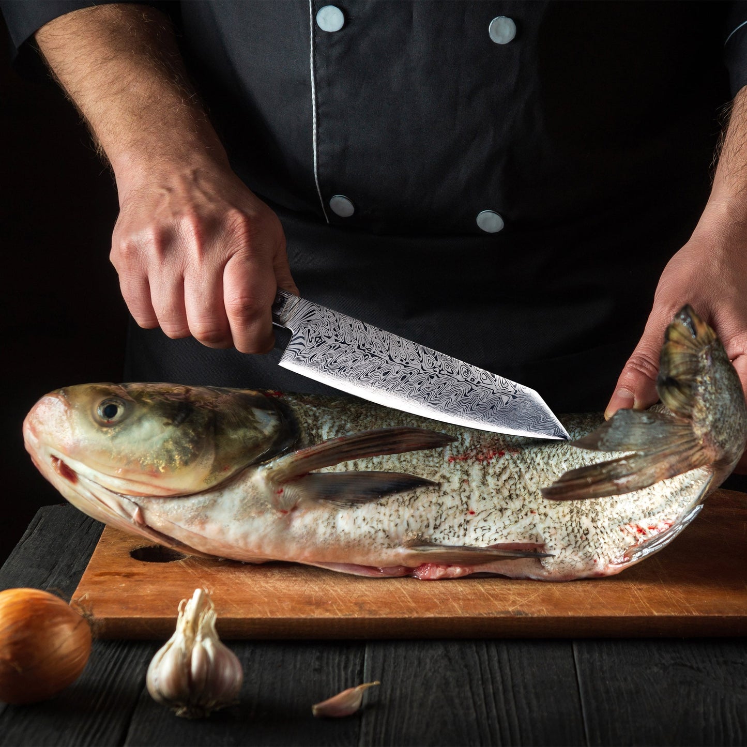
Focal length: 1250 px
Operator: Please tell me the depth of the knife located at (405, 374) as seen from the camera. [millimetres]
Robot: 771 mm.
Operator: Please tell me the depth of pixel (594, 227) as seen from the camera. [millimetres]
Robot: 898 mm.
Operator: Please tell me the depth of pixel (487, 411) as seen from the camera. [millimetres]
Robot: 762 mm.
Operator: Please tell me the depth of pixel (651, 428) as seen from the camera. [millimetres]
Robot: 680 mm.
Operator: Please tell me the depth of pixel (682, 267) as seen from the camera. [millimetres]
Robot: 795 mm.
